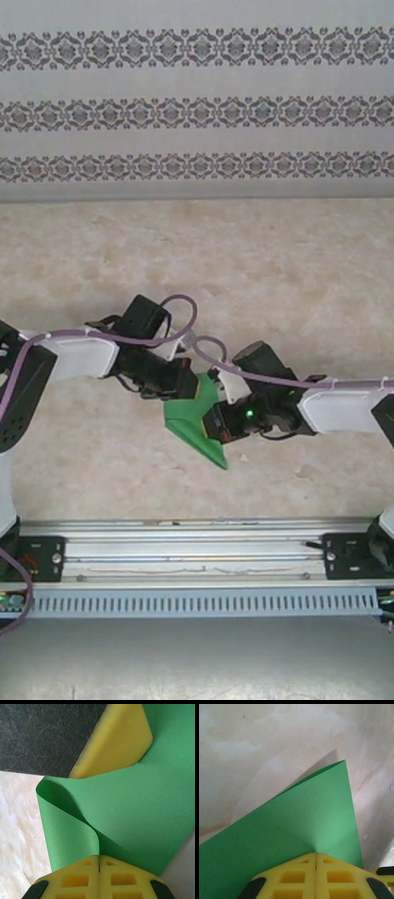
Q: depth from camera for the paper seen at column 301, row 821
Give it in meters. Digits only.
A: 0.08
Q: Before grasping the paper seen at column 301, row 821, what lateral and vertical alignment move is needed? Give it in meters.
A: 0.01 to the left, 0.03 up
